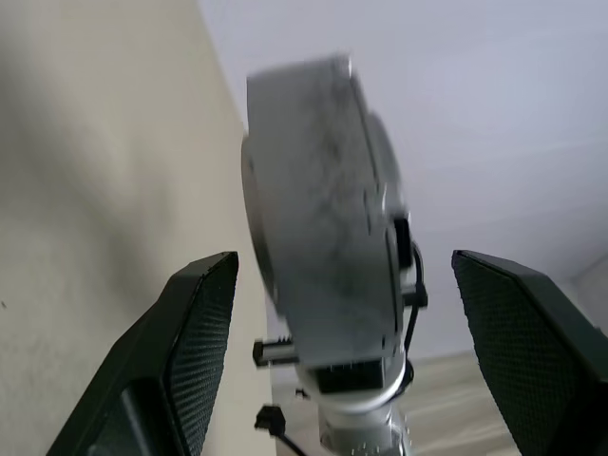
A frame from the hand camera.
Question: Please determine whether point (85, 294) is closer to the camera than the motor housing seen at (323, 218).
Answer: No

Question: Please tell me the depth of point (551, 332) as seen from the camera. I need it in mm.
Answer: I'd say 64 millimeters.

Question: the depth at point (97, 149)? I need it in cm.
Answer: 21.5 centimeters or so.

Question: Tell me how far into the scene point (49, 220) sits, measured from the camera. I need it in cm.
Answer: Its depth is about 16.9 centimeters.

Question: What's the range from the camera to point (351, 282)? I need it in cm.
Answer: About 8.8 centimeters from the camera.

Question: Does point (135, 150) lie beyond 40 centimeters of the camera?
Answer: No

